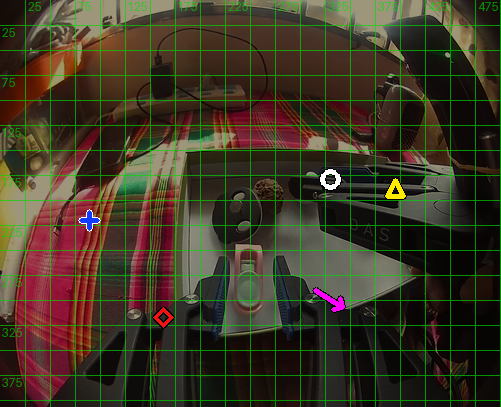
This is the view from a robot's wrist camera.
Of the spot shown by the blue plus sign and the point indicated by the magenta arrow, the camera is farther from the spot shown by the blue plus sign.
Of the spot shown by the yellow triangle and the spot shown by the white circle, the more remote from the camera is the spot shown by the white circle.
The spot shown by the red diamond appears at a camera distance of 70 millimetres.
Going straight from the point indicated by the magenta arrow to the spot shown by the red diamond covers 123 millimetres.
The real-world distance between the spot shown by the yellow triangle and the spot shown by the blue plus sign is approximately 249 millimetres.
